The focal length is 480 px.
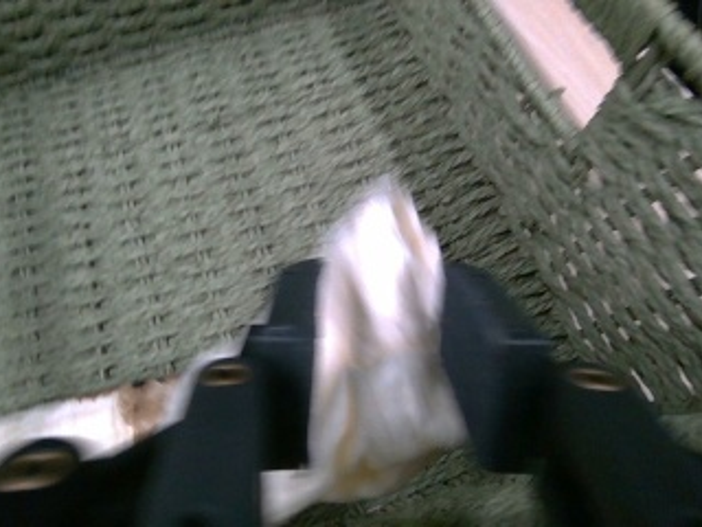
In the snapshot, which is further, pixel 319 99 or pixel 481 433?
pixel 319 99

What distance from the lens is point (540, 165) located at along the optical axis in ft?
0.60

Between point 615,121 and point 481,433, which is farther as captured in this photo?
point 615,121

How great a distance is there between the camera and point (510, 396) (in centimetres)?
7.3

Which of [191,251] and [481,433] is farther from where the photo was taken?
[191,251]

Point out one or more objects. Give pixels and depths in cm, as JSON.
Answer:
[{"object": "basket floor", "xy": [88, 198], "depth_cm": 22.4}]

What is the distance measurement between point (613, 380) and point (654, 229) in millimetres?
90

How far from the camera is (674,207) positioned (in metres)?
0.13

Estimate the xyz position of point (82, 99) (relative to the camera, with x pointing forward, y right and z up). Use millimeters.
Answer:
(248, -144, 88)

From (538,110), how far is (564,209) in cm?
3.7

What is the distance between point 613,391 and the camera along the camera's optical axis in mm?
67

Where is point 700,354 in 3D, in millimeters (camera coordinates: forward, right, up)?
(138, 99, -26)

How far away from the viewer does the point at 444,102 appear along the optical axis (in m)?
0.25

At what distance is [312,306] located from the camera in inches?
3.25

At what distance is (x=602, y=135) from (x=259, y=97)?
17.1cm

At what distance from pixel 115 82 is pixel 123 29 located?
27mm

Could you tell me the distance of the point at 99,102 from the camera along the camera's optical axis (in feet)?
0.81

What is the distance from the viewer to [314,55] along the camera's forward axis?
0.27 metres
